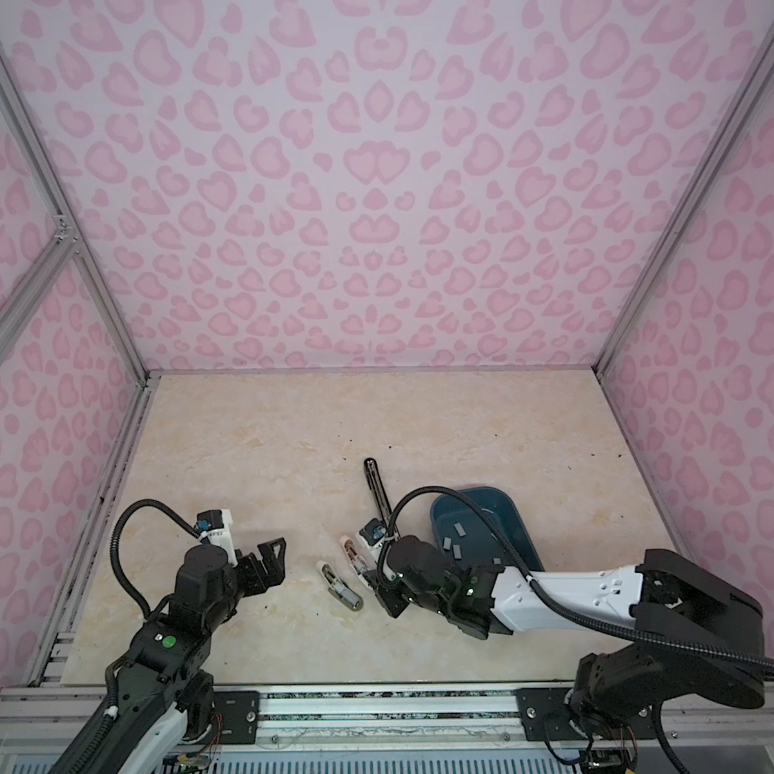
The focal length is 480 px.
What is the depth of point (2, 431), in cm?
80.0
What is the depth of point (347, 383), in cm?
121.7
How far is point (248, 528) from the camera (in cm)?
95.8
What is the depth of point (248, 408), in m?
1.166
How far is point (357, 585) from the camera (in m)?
0.883
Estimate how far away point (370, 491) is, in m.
1.004
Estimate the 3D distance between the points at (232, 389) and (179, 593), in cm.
66.5
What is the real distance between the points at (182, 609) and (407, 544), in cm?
30.8
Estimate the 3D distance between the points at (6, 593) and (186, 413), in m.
0.500
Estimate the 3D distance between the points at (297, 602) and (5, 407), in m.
0.597
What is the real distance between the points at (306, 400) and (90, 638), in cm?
64.5
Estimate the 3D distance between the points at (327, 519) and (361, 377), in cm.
40.3
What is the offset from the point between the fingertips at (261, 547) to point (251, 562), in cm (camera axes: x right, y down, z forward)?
0.5, -0.8, -11.3
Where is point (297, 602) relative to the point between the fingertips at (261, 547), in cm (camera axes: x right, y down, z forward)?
5.9, 10.8, 2.9
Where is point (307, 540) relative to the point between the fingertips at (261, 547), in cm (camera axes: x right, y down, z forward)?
7.1, 1.5, 10.5
